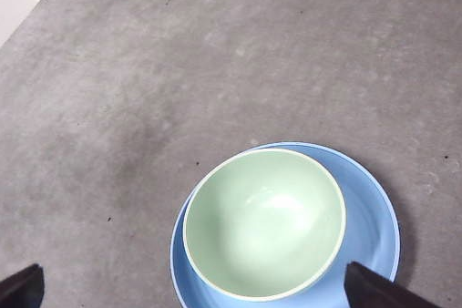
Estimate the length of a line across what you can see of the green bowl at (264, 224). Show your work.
Actual span: about 13.4 cm
Edge pixels: (184, 224), (344, 224)
Span in the image = 344 - 184 = 160 px
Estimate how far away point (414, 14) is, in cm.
45.0
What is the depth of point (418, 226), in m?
0.343
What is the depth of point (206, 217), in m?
0.383
